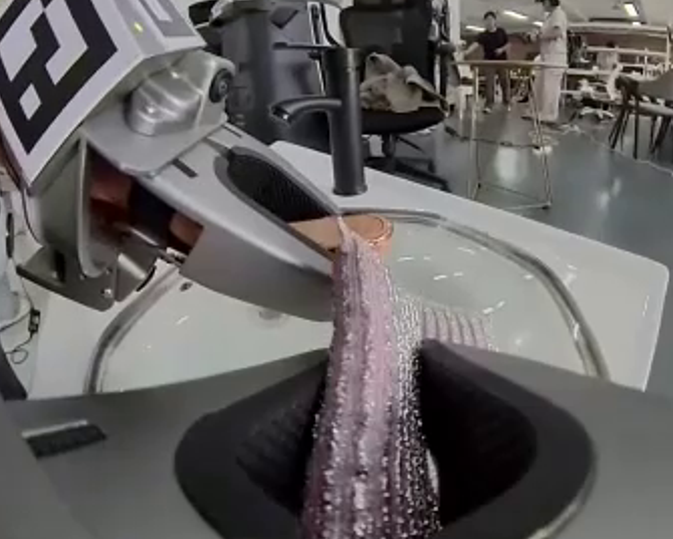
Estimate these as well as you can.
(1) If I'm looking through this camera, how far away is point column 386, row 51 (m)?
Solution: 1.278 m
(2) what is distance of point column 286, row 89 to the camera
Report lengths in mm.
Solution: 1313 mm
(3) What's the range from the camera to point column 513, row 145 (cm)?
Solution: 194.4 cm
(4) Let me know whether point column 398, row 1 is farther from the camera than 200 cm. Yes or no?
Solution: no
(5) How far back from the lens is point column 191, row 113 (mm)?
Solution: 121 mm
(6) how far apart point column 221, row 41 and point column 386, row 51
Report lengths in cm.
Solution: 93.7 cm
